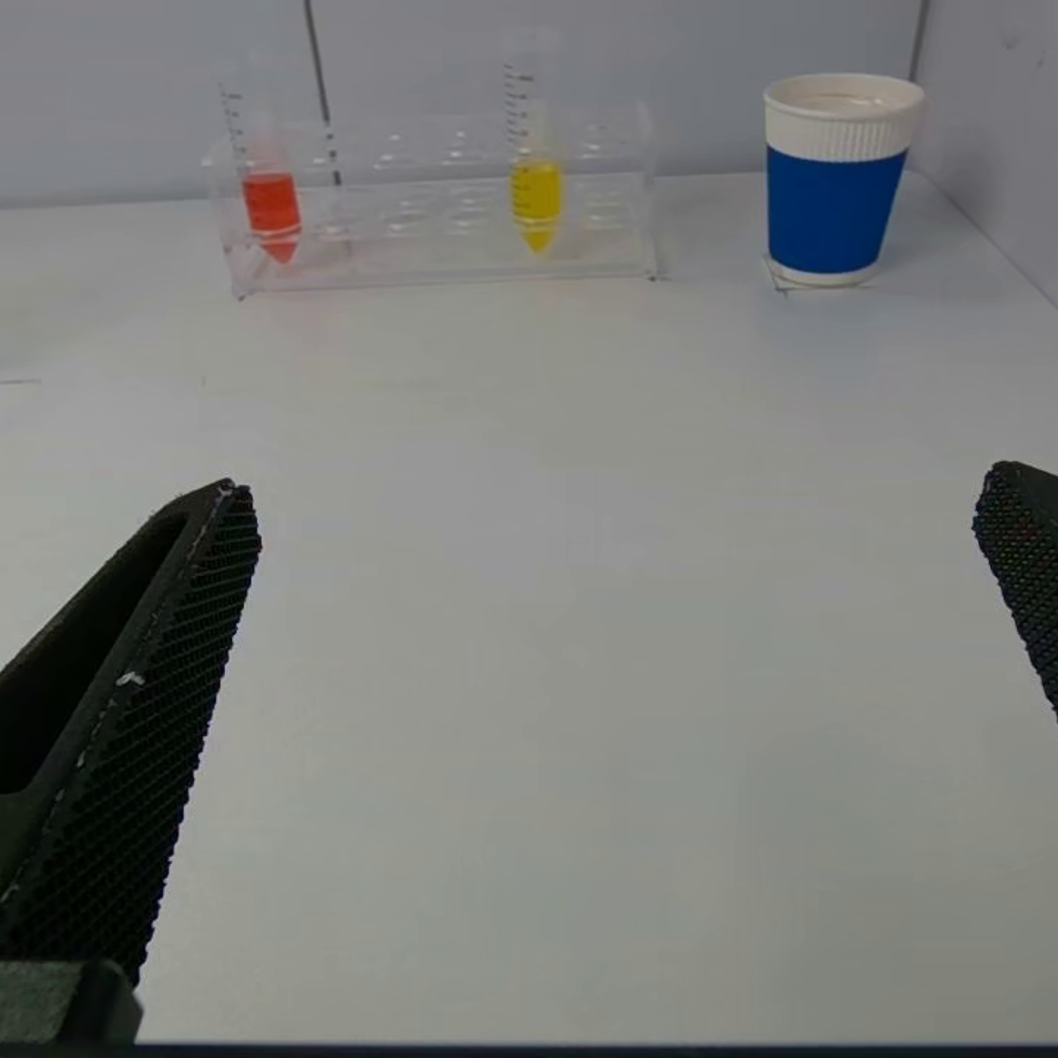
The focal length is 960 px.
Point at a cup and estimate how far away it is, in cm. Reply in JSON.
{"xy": [839, 115], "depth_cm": 44.2}
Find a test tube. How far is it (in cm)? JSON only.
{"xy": [540, 218], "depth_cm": 51.2}
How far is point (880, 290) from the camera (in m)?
0.50
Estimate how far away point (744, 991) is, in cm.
21.4
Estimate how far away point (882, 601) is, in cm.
31.4
